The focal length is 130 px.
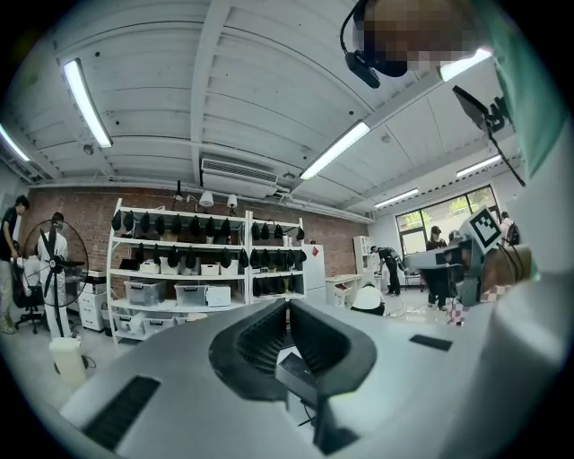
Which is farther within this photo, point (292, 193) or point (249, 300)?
point (292, 193)

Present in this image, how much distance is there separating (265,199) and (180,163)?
1944 millimetres

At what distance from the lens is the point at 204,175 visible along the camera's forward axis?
2.080 metres

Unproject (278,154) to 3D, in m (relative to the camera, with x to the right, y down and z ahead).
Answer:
(-0.137, -1.366, 2.224)

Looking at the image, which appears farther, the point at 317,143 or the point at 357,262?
the point at 357,262

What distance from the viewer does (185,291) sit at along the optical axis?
1.507 m

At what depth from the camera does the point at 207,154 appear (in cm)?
202.1

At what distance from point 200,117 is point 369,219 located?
5571mm

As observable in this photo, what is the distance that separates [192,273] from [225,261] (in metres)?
0.507

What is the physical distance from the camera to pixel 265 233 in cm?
222.0

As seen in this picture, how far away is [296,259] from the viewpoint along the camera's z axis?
2411mm

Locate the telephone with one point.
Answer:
[296, 374]

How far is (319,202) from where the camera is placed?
13.705 feet

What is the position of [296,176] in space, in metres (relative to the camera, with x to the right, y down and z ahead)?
(0.223, -1.200, 2.827)

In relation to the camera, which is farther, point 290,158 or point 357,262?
point 357,262

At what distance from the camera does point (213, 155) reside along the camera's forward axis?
2.073m

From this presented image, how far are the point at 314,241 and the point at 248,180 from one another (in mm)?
1882

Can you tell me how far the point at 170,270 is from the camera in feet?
4.889
